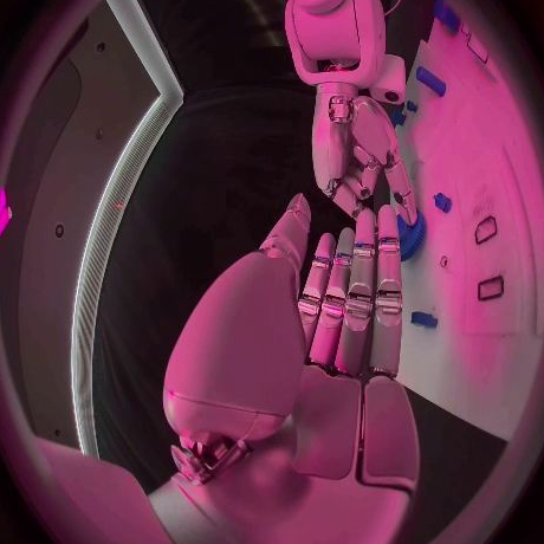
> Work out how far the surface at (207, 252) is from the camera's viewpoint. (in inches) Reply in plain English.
The depth of the surface at (207, 252) is 24.2 inches.
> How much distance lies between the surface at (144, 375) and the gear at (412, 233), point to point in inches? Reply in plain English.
The actual distance between the surface at (144, 375) and the gear at (412, 233) is close to 38.4 inches.
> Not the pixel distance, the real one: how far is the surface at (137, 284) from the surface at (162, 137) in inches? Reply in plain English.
From the surface at (137, 284) to the surface at (162, 137) it is 37.6 inches.
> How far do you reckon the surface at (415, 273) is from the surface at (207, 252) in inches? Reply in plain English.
distance from the surface at (415, 273) to the surface at (207, 252) is roughly 25.2 inches
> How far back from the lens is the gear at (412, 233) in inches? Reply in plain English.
The camera is separated from the gear at (412, 233) by 6.1 inches.
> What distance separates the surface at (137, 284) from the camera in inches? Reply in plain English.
From the viewpoint of this photo, the surface at (137, 284) is 26.2 inches away.
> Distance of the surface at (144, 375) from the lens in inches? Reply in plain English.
The range from the camera to the surface at (144, 375) is 22.0 inches.
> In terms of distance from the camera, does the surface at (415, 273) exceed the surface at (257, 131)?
nope
